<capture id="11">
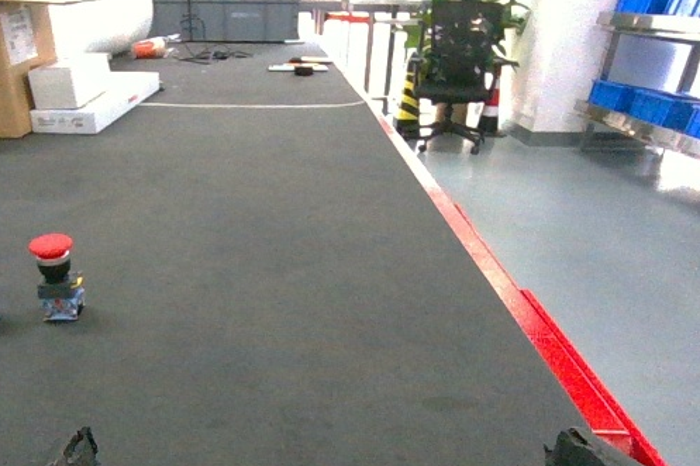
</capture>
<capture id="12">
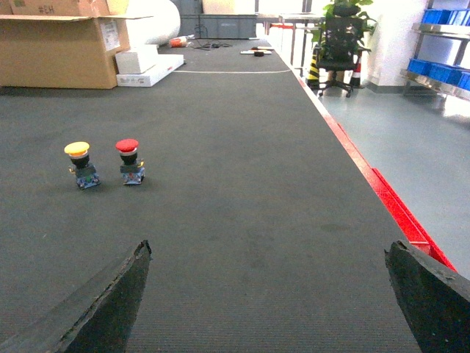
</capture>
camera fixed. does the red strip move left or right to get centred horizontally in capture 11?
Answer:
Left
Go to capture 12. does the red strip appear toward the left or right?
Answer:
Right
